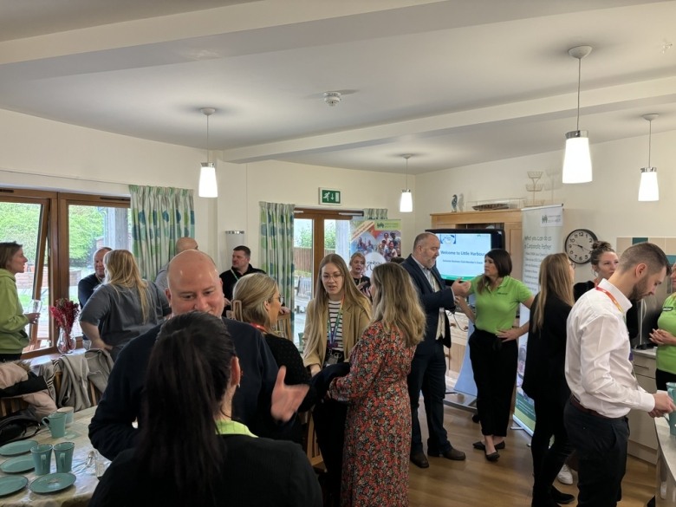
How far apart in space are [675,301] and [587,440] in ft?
5.44

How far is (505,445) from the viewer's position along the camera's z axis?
12.2ft

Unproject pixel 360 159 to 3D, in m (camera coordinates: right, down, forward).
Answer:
(0.29, -1.22, 6.15)

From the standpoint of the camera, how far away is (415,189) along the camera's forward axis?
25.6ft

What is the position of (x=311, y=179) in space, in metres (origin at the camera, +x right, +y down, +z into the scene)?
(-0.37, -1.04, 6.70)

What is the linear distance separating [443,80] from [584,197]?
3.10 metres

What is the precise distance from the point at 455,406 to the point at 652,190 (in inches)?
104

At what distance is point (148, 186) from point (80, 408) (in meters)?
2.93

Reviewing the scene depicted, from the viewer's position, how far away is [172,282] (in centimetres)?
157

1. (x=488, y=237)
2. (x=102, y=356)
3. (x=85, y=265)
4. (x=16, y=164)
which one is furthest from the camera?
(x=488, y=237)

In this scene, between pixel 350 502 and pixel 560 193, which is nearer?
pixel 350 502

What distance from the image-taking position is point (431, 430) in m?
3.55

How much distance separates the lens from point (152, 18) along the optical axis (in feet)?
7.32

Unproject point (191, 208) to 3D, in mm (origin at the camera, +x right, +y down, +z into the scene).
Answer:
(-1659, -509, 5383)

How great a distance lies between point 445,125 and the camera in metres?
3.99

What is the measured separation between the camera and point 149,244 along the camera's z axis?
197 inches

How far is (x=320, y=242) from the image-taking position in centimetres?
715

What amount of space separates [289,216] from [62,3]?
14.4ft

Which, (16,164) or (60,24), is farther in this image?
(16,164)

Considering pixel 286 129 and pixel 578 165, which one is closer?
pixel 578 165

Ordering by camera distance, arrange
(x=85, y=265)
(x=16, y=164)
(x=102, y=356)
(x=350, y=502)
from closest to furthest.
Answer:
(x=350, y=502) < (x=102, y=356) < (x=16, y=164) < (x=85, y=265)

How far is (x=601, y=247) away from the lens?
352cm

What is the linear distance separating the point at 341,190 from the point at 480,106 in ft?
11.3
